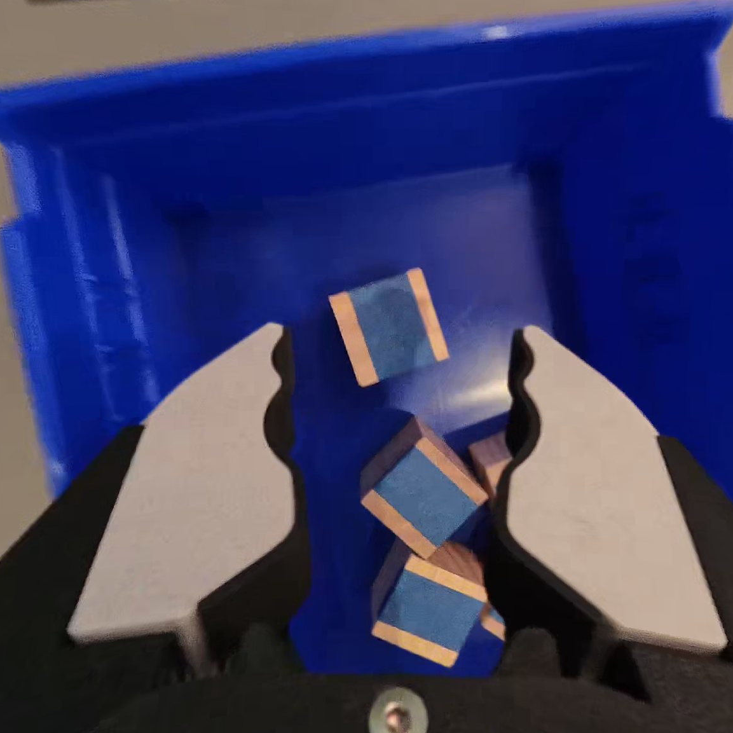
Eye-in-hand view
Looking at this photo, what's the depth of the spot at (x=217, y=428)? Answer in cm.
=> 9.3 cm
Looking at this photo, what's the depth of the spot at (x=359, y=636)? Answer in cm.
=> 26.0 cm
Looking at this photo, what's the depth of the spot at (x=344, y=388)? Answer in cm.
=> 24.9 cm
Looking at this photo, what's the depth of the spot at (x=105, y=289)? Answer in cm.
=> 17.9 cm
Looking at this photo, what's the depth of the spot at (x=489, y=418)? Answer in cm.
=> 25.0 cm
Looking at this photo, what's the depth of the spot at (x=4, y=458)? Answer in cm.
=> 25.3 cm
